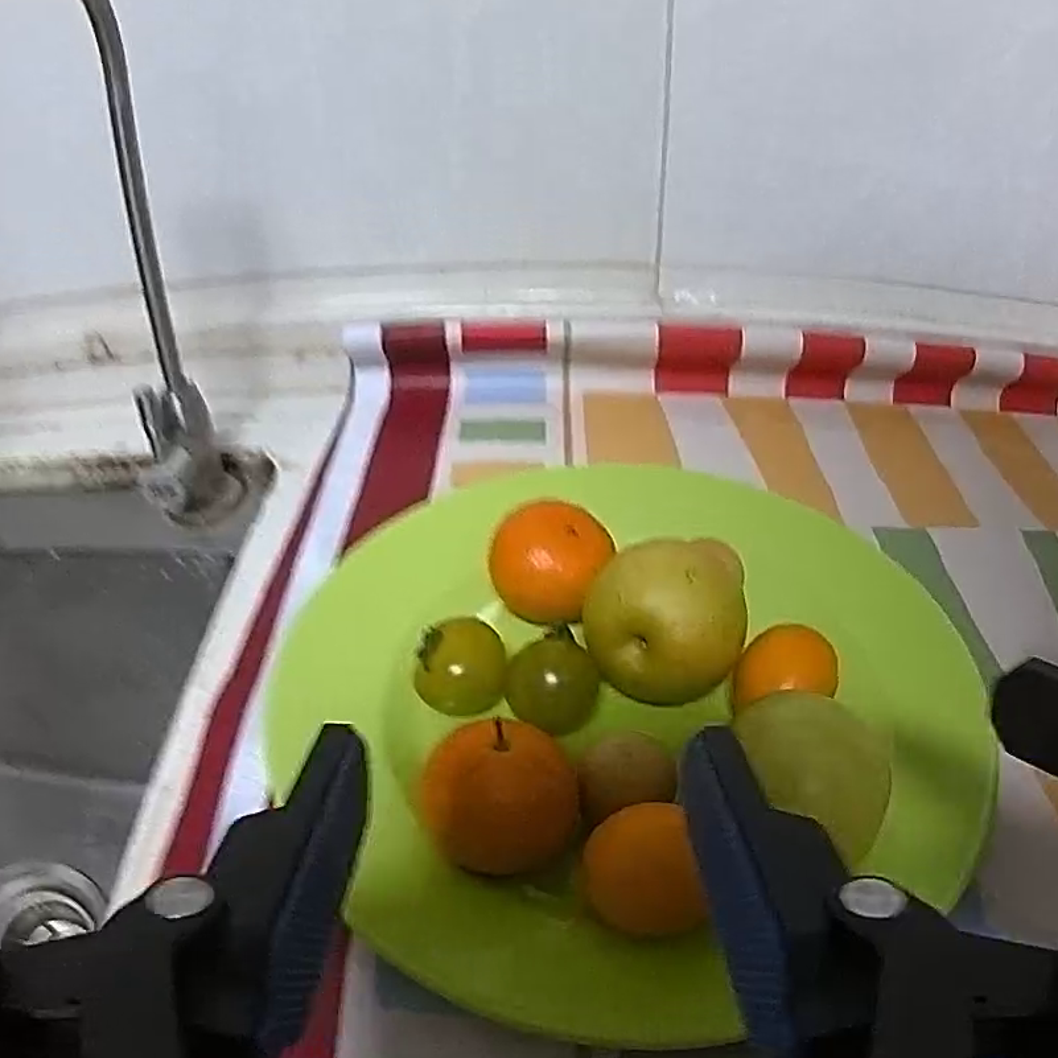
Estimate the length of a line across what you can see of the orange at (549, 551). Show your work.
Physical span ≈ 4.0 cm
Edge pixels: (515, 613), (575, 505)
Apparent span = √((575 - 515)² + (613 - 505)²) = 124 px
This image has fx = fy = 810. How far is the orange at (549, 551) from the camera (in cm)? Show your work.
Depth = focal length × physical span / apparent span = 810 × 4.0 / 124 = 26.1 cm
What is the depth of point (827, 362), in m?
0.394
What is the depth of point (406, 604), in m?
0.269
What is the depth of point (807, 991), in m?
0.070
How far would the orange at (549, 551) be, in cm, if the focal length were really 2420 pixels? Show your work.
Depth = focal length × physical span / apparent span = 2420 × 4.0 / 124 = 78.1 cm
